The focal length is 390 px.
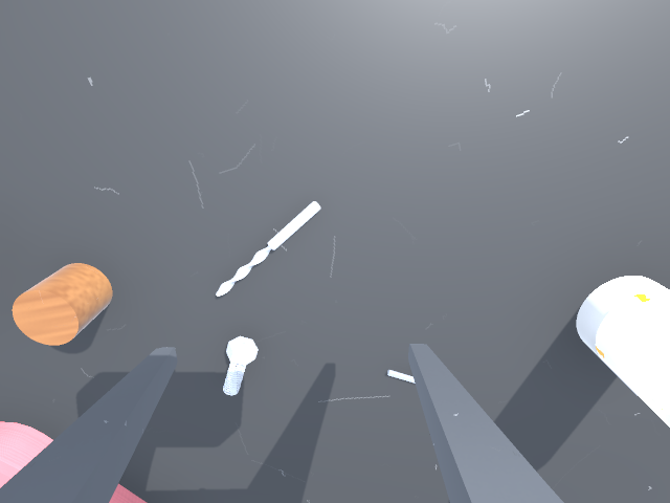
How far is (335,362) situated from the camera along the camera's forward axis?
198mm

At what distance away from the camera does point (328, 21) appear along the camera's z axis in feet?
0.47

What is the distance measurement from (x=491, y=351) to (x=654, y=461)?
0.13 metres

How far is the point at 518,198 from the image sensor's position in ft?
0.55

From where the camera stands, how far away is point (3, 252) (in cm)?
17.5

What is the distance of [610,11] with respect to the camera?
0.14m

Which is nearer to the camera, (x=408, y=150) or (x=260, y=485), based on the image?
(x=408, y=150)

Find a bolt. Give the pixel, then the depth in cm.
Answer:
[239,358], 18.2 cm

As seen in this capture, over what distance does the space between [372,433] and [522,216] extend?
13.9 centimetres

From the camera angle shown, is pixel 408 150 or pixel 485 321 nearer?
pixel 408 150

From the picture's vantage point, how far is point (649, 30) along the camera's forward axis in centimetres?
14.4

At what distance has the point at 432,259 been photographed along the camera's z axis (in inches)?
6.99

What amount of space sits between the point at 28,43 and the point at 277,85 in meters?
0.09

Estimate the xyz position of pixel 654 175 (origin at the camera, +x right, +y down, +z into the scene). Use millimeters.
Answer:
(134, -32, 164)

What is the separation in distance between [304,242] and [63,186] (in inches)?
4.05

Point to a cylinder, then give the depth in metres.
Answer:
(62, 304), 0.155 metres

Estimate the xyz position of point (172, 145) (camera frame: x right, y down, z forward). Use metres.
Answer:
(-0.066, -0.043, 0.158)

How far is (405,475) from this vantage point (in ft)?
0.75
